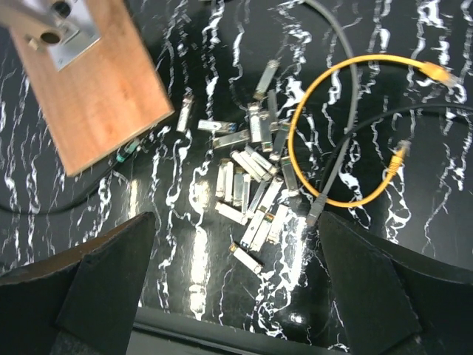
- Describe the connector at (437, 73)'s position with the gripper's fingertips as the reference point: three values x, y, z in cm, camera axes x right, y forward, z up.
= [24.5, 20.1, 15.0]
